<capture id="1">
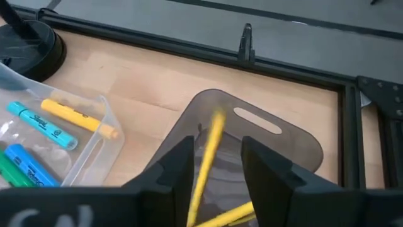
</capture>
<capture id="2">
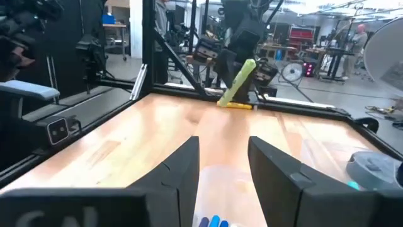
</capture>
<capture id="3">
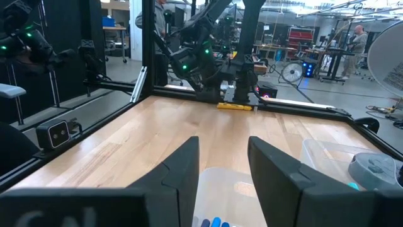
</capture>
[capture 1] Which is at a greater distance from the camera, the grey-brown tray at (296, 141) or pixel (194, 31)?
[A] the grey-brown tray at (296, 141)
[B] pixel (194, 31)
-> B
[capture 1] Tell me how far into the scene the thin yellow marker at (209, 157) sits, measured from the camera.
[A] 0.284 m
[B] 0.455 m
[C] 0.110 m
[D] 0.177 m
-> A
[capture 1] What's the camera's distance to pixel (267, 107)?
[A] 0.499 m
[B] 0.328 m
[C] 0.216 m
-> B
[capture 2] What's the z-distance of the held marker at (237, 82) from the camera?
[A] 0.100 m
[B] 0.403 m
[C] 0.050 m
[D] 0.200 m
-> B
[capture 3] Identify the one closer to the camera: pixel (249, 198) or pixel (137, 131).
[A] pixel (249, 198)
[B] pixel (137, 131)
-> A
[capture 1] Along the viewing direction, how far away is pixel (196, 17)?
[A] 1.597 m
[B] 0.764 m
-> A
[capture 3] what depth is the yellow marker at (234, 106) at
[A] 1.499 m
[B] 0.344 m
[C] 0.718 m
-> C
